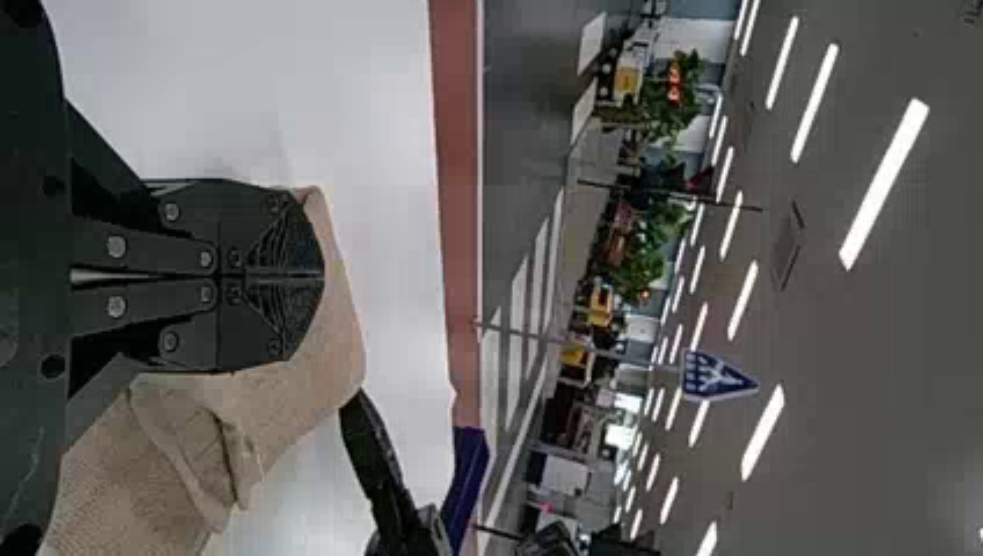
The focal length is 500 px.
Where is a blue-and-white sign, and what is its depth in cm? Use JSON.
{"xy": [715, 383], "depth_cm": 326.5}
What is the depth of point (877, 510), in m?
3.045
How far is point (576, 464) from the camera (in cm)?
827.1
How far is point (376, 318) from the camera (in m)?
0.540
